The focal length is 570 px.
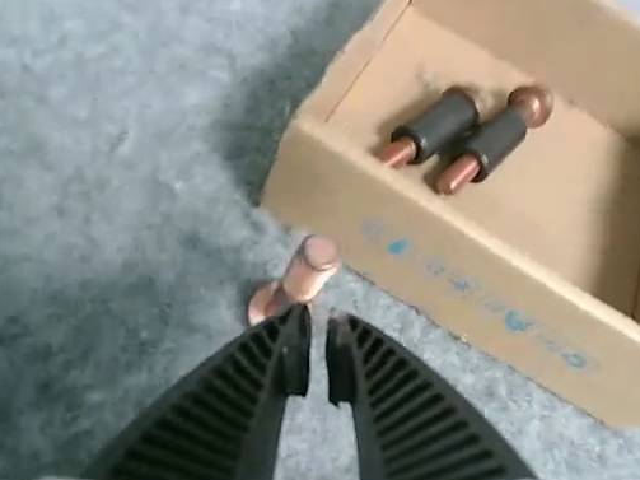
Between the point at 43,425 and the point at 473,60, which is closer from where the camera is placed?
the point at 43,425

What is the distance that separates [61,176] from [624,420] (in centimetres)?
20.2

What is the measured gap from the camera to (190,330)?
175 mm

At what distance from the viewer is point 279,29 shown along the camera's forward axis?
0.243m

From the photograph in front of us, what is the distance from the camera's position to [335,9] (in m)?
0.259

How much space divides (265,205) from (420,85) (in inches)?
3.99

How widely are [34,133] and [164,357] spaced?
85 millimetres

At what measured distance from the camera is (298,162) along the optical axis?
168 millimetres

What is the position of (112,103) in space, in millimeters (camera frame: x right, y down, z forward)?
(-72, -47, 203)

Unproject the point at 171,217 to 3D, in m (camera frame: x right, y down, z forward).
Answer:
(-0.048, -0.008, 0.190)

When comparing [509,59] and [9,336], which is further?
[509,59]

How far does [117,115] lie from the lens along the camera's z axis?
0.202 meters

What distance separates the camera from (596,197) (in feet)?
0.822

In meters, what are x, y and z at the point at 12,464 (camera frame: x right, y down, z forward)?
(-0.076, 0.055, 0.150)

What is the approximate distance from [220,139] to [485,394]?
0.128 metres

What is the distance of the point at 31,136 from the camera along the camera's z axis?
0.622 feet

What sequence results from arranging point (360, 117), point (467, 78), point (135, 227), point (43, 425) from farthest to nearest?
1. point (467, 78)
2. point (360, 117)
3. point (135, 227)
4. point (43, 425)

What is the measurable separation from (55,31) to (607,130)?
246 millimetres

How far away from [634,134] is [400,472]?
250 millimetres

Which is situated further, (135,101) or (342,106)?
(342,106)

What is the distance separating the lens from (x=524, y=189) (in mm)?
240

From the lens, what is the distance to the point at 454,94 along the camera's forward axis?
22.9cm

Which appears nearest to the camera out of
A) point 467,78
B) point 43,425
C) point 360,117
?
point 43,425
